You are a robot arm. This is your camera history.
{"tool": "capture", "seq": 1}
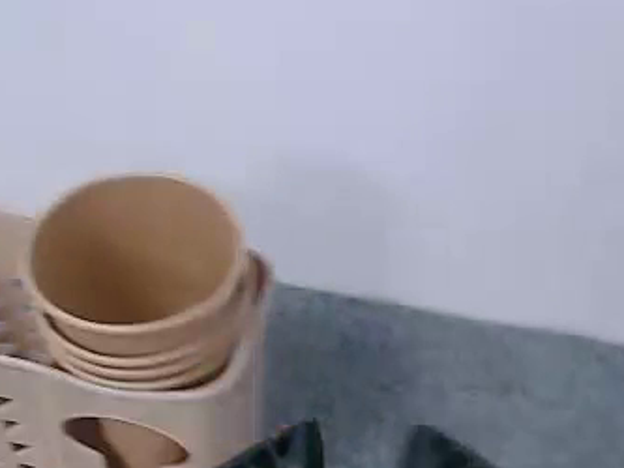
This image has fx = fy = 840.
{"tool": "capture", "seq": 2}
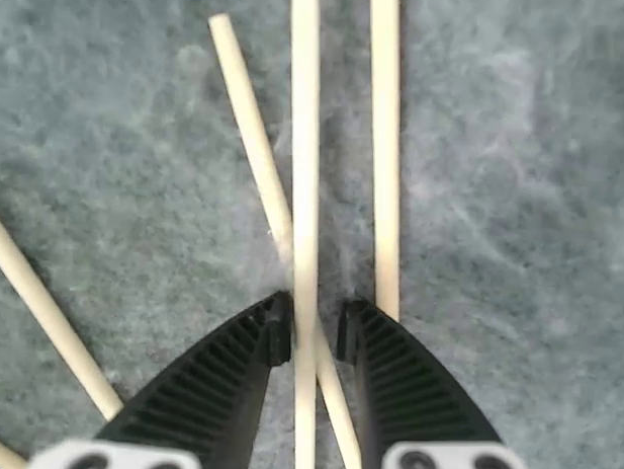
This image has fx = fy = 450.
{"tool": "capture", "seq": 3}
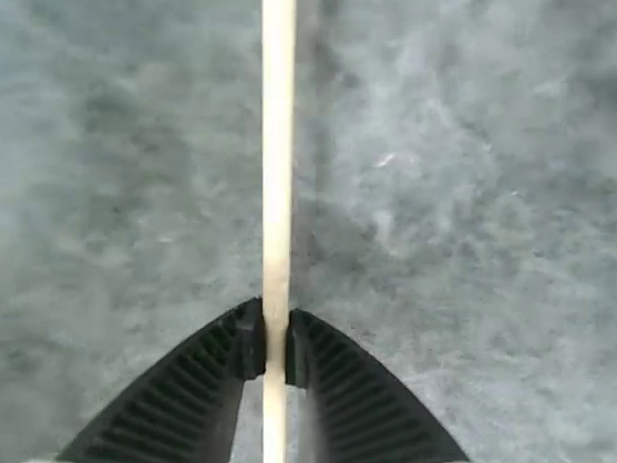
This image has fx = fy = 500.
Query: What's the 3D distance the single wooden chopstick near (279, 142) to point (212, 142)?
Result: 1.8 cm.
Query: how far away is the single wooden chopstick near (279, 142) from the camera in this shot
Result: 11.0 cm.
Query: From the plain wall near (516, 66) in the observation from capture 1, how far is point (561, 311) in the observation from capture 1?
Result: 16.9 cm.
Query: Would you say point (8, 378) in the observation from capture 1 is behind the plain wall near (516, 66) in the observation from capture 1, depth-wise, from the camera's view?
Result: No.
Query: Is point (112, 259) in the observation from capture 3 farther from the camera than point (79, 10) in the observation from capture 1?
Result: No.
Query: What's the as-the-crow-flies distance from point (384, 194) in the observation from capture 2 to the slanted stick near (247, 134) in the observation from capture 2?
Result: 3.5 cm.
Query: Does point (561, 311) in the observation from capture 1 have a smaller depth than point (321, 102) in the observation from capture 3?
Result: No.
